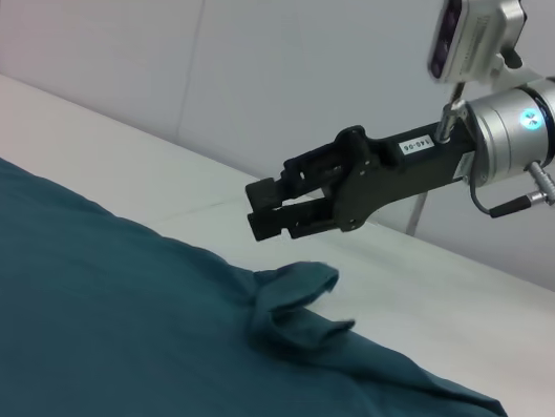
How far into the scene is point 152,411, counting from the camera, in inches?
Roughly 14.0in.
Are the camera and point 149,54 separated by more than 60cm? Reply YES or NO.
YES
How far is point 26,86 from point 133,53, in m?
My estimate is 0.222m.
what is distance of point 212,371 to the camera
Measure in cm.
40.5cm.
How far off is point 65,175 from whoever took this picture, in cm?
The depth is 69.9cm.
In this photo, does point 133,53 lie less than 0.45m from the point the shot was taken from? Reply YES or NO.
NO
